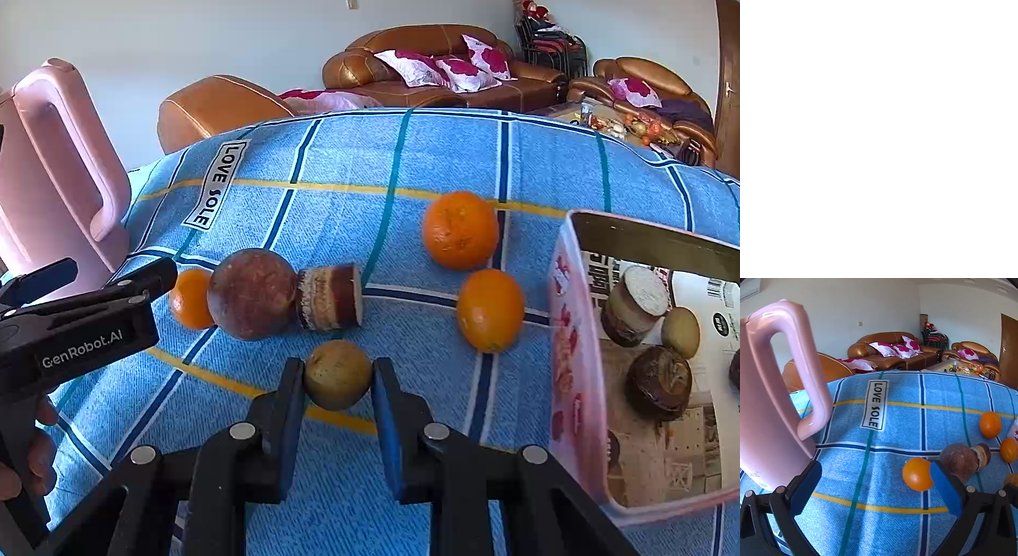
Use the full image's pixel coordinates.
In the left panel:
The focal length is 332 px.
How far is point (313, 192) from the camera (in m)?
0.245
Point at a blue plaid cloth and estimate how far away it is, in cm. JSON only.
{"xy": [385, 153], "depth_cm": 23.0}
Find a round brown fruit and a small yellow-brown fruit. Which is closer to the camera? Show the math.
Round brown fruit: pixel (253, 295), depth ≈ 15.5 cm
Small yellow-brown fruit: pixel (338, 374), depth ≈ 10.6 cm
Comparison: 10.6 < 15.5
Answer: small yellow-brown fruit
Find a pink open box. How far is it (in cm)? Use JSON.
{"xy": [568, 342], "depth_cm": 11.4}
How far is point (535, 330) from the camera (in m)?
0.150
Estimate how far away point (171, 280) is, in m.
0.156
